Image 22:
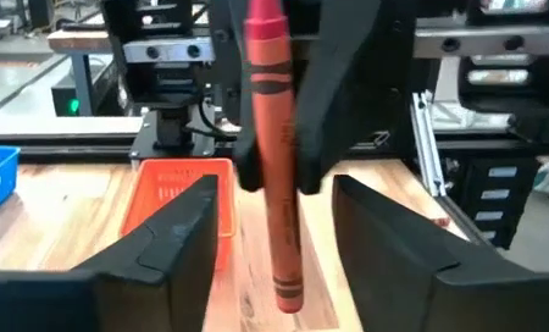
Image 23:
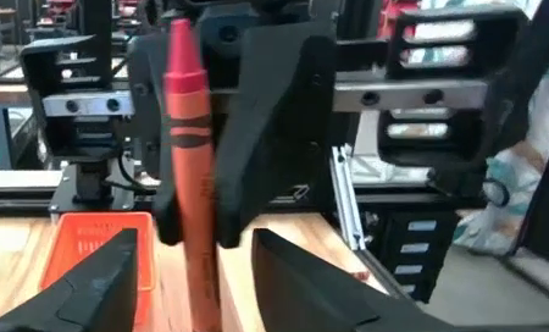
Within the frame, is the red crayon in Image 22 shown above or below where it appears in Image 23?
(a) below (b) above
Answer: b
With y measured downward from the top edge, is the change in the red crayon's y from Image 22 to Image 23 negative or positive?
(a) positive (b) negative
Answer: a
